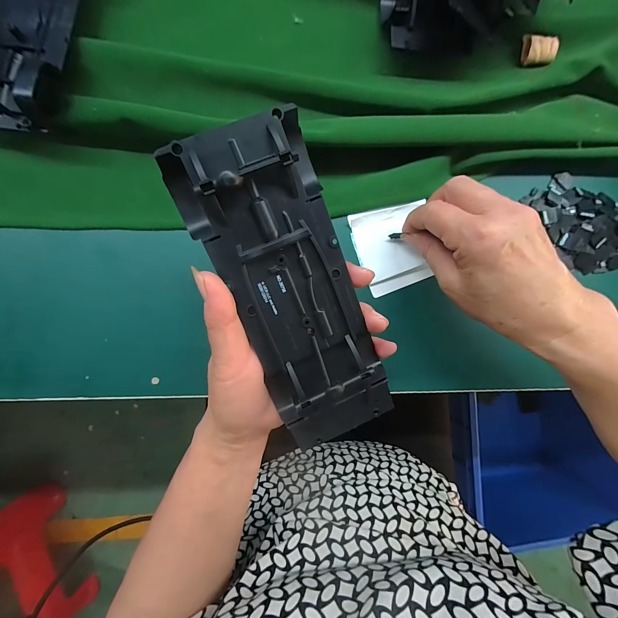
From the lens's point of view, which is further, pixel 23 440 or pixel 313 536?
pixel 23 440

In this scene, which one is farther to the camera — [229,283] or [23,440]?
[23,440]

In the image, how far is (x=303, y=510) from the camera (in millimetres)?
285

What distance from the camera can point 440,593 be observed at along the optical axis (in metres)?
0.186

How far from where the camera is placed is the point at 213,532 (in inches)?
8.45

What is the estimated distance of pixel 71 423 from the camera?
3.371ft

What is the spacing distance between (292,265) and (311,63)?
214 mm

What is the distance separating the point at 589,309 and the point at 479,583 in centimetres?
18.4

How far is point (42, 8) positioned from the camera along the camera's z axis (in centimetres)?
21.3

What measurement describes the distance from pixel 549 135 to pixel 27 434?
1386mm

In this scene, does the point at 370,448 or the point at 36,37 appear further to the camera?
the point at 370,448

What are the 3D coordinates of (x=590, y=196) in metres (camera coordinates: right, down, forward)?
(0.264, -0.105, 0.278)

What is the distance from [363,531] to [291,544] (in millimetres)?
61

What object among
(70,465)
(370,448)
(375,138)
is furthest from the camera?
(70,465)

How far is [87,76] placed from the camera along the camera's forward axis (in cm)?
21.9

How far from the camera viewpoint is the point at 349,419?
0.207 metres

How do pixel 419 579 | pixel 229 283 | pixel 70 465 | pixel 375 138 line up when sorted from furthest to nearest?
1. pixel 70 465
2. pixel 375 138
3. pixel 419 579
4. pixel 229 283

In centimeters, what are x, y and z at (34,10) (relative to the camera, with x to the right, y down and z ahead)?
(-19.7, -21.3, 21.2)

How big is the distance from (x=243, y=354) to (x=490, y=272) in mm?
152

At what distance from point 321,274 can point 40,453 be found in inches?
51.20

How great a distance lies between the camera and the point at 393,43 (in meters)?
0.246

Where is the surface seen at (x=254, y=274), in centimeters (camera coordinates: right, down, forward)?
(-3.0, -1.9, 16.1)

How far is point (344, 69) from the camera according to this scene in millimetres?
262
